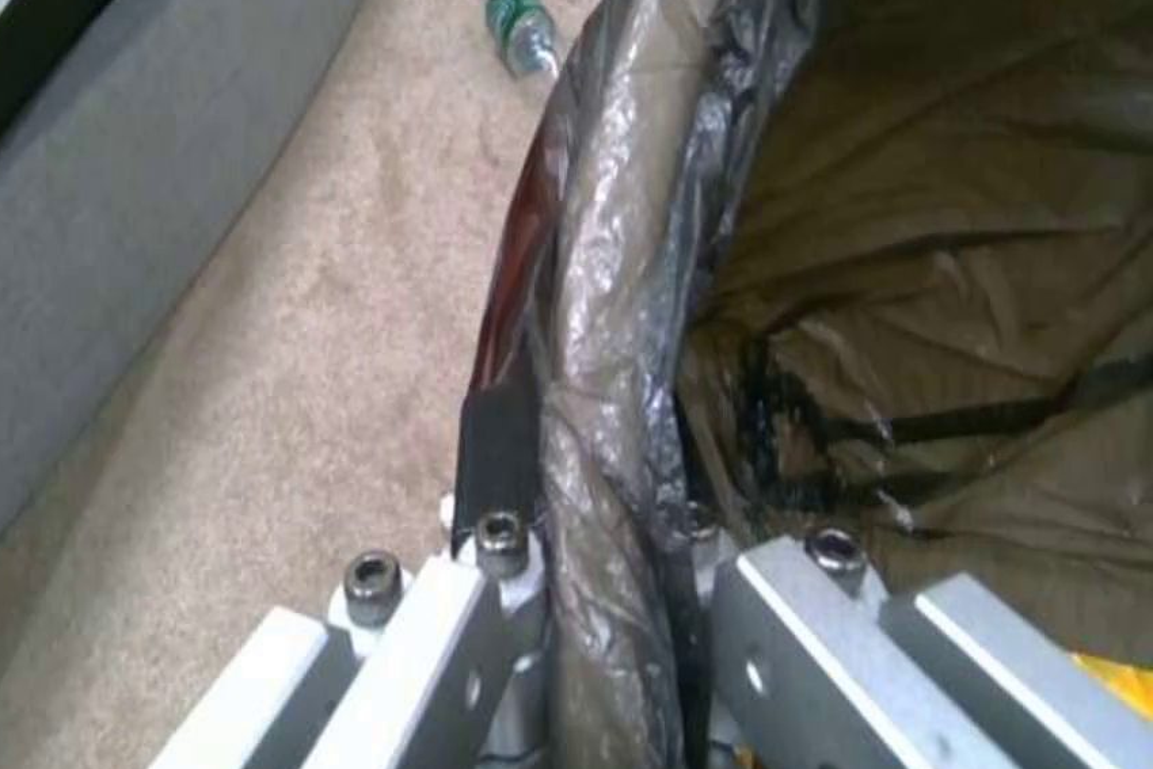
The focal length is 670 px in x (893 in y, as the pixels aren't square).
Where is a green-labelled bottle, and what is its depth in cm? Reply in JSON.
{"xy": [520, 21], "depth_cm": 73.4}
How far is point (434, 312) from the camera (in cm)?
62.4
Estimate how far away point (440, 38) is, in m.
0.825
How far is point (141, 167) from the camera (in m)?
0.536
